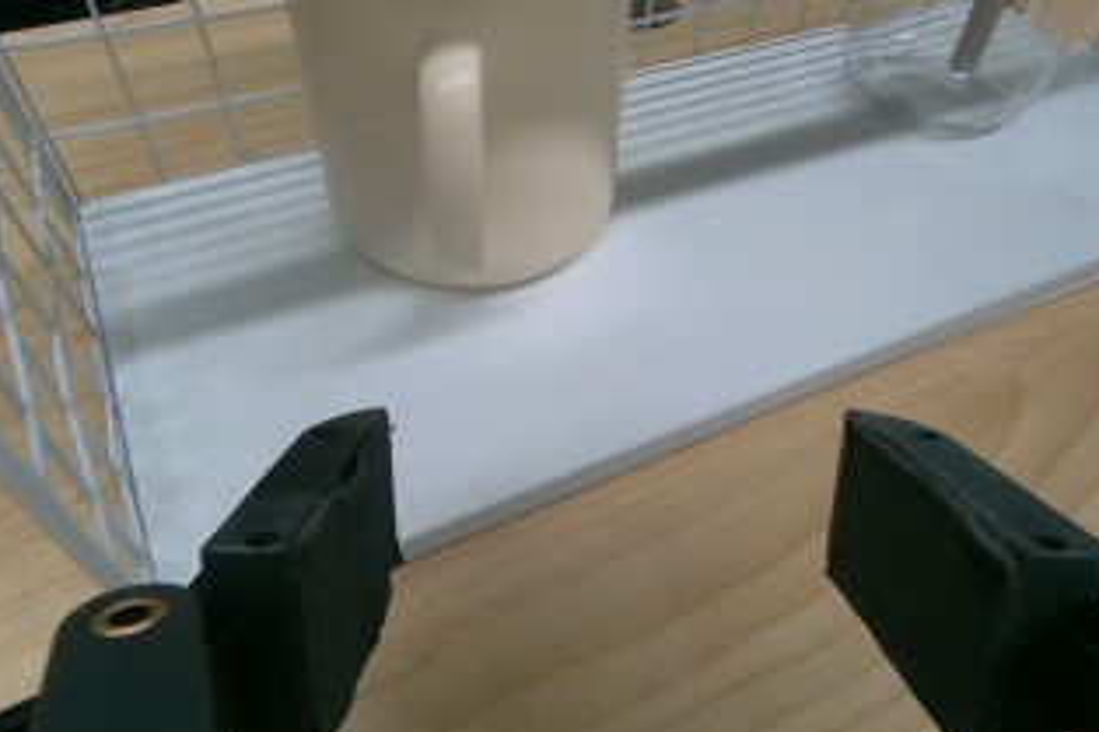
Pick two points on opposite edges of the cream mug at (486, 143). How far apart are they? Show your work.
Physical span ≈ 7.6 cm
Edges: (320, 143), (614, 143)
Span in the image = 614 - 320 = 294 px
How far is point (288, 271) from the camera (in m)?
0.217
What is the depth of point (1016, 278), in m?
0.225
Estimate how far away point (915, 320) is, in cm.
21.2
